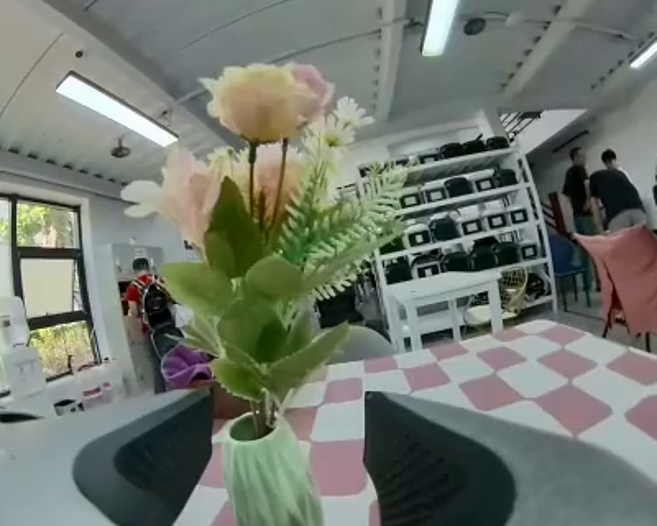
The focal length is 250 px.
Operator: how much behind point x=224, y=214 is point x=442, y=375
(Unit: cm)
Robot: Approximately 27.4 cm.
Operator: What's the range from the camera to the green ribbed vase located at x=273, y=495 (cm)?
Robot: Approximately 9.6 cm.
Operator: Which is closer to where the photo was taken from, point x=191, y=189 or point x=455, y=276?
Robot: Point x=191, y=189.
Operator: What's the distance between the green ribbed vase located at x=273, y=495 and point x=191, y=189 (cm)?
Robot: Approximately 15.5 cm.
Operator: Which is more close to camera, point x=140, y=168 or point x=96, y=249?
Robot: Point x=96, y=249.
